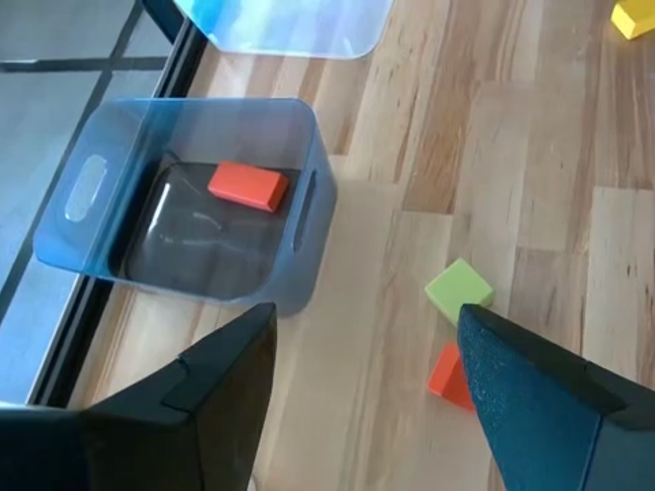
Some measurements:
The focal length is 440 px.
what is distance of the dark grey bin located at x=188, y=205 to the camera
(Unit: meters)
0.392 meters, roughly.
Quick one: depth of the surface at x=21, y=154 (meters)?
I'd estimate 2.062 meters.
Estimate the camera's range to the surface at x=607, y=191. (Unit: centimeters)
Close to 28.8 centimeters.
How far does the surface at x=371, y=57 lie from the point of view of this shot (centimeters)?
The camera is 39.0 centimeters from the surface at x=371, y=57.
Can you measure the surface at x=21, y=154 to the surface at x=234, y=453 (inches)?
approx 97.6 inches
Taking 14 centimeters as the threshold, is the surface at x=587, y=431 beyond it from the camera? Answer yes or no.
No
